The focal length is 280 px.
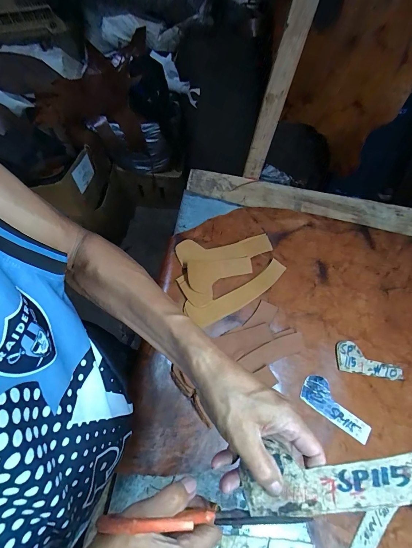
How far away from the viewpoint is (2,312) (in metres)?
0.197

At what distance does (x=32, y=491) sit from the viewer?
21.8 centimetres

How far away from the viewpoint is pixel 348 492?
0.754 feet

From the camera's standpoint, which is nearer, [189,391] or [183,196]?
[189,391]

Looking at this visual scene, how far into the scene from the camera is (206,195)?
620 mm

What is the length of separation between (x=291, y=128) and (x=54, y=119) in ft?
3.585

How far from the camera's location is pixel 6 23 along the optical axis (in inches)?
47.73

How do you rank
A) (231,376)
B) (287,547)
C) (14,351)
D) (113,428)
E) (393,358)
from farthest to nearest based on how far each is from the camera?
(393,358), (287,547), (113,428), (231,376), (14,351)

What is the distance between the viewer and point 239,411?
236 mm

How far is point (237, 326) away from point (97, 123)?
108.4 centimetres

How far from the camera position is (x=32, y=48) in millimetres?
1264

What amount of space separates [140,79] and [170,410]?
1.266 meters

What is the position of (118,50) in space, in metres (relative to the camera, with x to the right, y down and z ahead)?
(-0.370, -0.943, 1.177)

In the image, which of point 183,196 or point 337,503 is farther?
point 183,196

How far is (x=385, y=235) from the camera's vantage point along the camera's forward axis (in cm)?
61.7

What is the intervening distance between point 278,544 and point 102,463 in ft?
0.906

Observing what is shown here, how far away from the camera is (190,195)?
1.977 ft

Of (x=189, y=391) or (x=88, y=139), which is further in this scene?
(x=88, y=139)

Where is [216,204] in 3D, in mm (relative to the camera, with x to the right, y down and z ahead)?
(24, -149, 604)

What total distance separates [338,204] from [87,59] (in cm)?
129.4

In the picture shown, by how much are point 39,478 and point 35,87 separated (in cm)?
164.5

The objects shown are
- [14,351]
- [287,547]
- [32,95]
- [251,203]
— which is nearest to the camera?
[14,351]

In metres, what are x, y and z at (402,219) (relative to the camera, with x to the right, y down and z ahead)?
(0.452, -0.127, 0.646)
